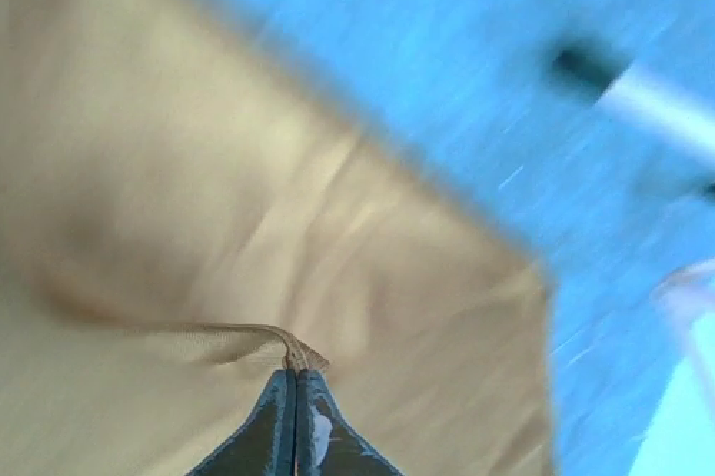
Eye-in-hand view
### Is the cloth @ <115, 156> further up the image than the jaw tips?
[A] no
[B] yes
B

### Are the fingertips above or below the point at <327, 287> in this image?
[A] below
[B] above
A

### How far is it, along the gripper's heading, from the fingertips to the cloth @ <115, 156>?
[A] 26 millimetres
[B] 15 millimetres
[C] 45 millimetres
C

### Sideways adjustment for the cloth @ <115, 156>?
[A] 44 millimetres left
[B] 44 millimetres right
A

